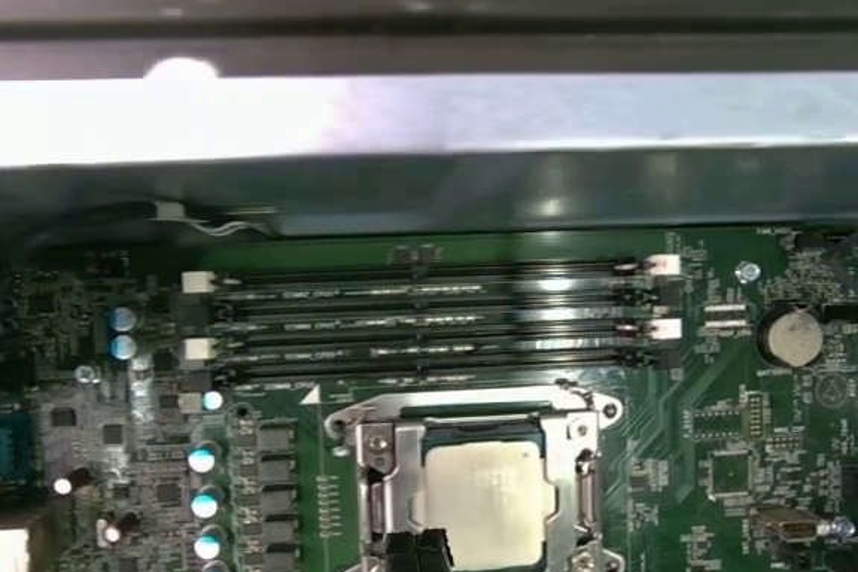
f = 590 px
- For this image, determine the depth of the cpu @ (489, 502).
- 7.8 inches
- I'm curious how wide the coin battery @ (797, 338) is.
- 0.9 inches
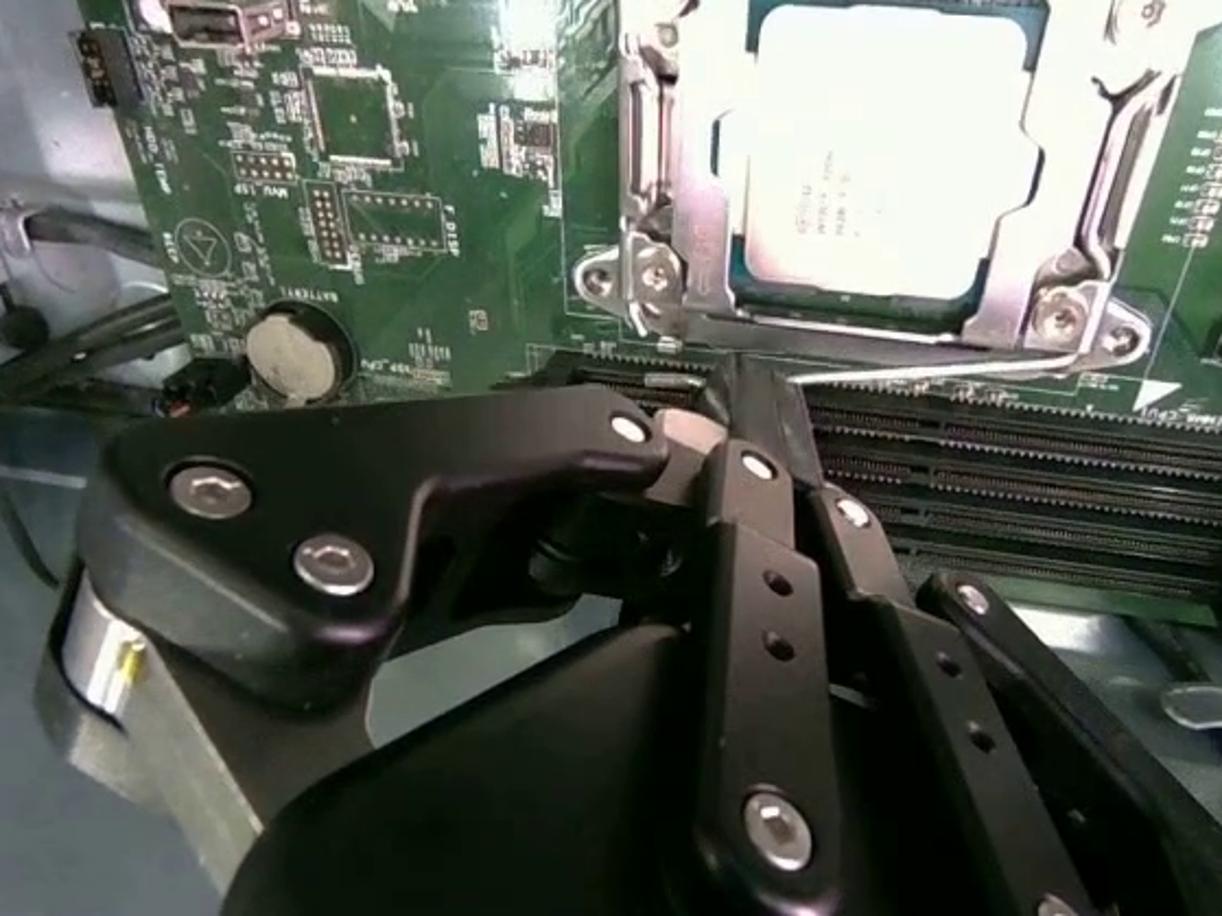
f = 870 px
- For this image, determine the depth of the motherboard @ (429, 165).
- 6.2 inches
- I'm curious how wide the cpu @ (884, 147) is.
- 1.7 inches
